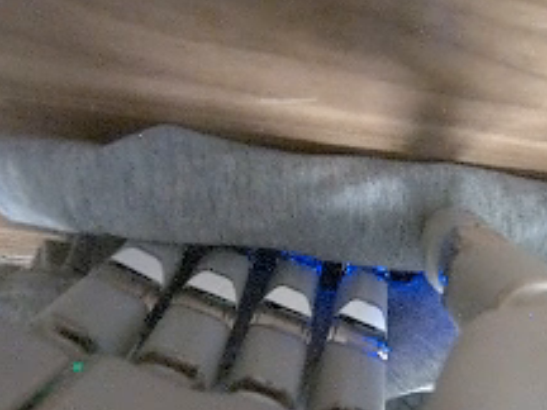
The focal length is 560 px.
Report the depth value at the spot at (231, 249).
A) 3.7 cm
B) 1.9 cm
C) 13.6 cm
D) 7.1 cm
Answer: C)
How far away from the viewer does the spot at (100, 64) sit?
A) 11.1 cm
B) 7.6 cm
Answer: A)
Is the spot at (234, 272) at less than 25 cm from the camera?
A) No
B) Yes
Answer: B)
